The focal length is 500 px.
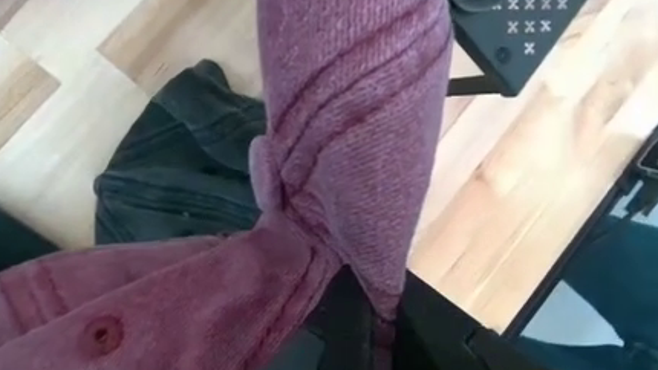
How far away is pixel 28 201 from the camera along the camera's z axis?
304mm

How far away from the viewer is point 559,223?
49.4 centimetres

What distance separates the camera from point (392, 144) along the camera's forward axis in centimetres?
9.6

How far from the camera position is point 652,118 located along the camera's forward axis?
52.7 cm

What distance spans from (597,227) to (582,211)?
1.34 inches

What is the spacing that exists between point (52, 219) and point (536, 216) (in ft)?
1.354

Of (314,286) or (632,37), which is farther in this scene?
(632,37)

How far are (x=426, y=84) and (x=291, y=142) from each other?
29 millimetres

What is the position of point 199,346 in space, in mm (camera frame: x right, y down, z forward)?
(-29, 37, 111)

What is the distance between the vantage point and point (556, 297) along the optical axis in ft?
1.719

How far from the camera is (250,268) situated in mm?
116

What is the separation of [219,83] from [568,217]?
0.373 meters

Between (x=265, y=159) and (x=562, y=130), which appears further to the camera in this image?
(x=562, y=130)

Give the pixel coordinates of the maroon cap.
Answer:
(214, 300)

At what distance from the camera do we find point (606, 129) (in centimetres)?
50.1

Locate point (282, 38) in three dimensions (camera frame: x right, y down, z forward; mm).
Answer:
(-9, -28, 98)

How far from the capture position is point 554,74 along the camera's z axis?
0.461m

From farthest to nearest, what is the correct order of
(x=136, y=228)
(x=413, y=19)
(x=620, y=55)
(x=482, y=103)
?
(x=620, y=55) → (x=482, y=103) → (x=136, y=228) → (x=413, y=19)
